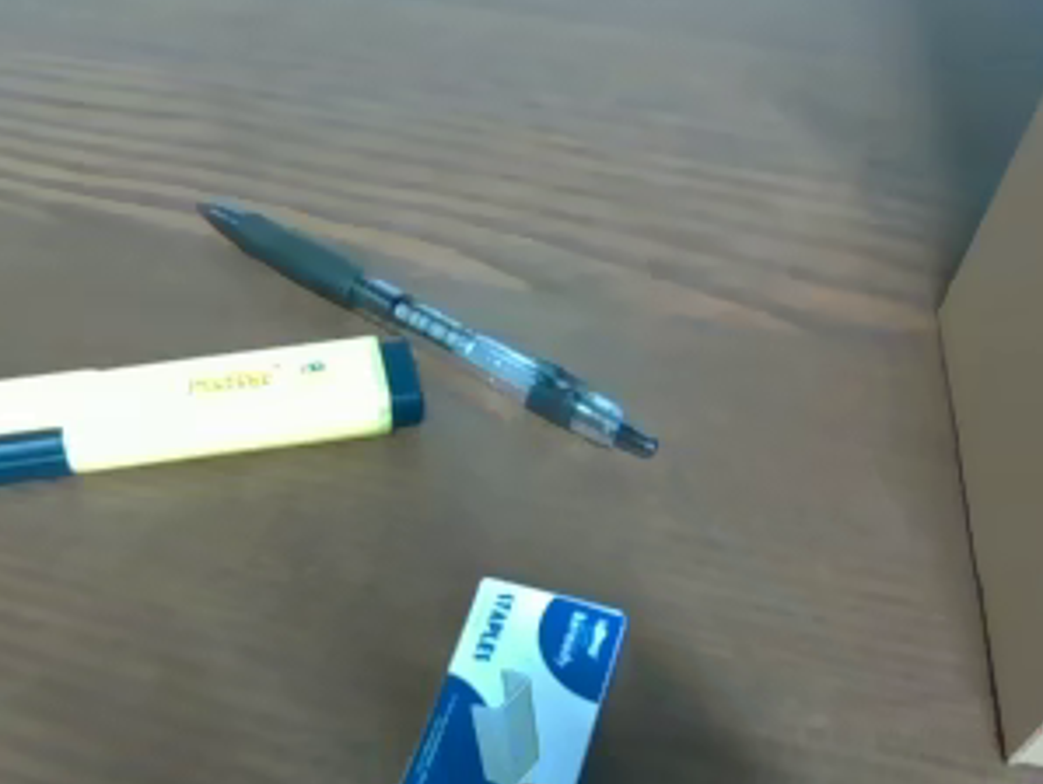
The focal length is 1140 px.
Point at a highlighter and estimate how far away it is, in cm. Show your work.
Position in the image: (306, 393)
Edges: (159, 367), (171, 461)
Size in the image = √((171 − 159)² + (461 − 367)²) = 95 px
True size ≈ 2.2 cm
Distance = focal length × true size / size in the image = 1140 × 2.2 / 95 = 26.4 cm
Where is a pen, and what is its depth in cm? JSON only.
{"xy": [554, 393], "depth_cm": 27.9}
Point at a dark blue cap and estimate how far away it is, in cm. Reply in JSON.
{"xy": [5, 460], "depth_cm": 25.6}
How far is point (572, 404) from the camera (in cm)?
27.6
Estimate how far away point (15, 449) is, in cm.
25.6
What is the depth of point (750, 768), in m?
0.225
